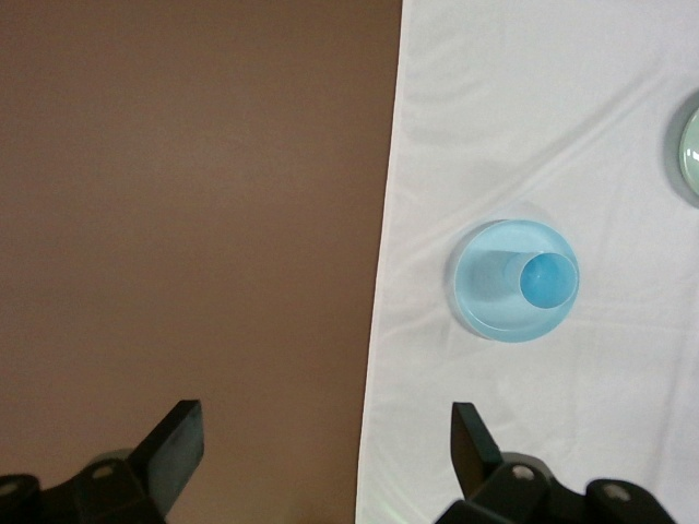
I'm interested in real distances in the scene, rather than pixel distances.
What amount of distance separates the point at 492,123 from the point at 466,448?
0.562m

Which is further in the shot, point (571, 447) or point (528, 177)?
point (571, 447)

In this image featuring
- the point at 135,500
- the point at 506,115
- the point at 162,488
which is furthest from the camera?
the point at 506,115

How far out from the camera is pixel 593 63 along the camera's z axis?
0.588 meters

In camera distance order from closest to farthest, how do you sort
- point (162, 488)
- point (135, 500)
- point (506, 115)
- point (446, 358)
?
point (135, 500)
point (162, 488)
point (506, 115)
point (446, 358)

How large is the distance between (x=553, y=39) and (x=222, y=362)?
2.208 feet

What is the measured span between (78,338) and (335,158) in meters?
0.483

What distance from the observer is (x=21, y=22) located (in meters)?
0.584

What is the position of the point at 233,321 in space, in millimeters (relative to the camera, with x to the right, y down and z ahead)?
(-182, 84, 645)

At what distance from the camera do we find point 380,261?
630 millimetres

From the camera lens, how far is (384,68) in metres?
0.590

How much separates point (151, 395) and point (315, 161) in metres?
0.446

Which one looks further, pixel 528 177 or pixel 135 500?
pixel 528 177

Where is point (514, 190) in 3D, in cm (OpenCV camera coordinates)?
(23.5, -11.1, 61.3)

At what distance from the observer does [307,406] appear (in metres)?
0.664

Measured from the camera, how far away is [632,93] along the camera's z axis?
0.594 metres

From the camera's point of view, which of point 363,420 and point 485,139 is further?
point 363,420

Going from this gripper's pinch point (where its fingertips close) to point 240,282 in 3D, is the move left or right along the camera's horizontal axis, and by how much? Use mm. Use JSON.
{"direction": "left", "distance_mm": 158}

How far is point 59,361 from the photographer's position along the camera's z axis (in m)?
0.655

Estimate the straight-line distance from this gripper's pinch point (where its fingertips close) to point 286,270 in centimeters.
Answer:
48.0

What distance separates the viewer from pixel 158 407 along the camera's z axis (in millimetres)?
666

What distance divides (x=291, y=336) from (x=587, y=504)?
1.880ft

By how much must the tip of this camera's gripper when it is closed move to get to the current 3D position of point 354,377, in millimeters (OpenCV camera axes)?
(13, 109, 493)

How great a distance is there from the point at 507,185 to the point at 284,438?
1.700 ft

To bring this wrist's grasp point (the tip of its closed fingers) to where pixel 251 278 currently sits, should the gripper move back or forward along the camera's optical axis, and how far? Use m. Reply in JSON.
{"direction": "forward", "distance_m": 0.471}

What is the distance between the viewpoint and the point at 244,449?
2.217 ft

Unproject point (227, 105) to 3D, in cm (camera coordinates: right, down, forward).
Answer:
(-17.8, -23.0, 59.9)
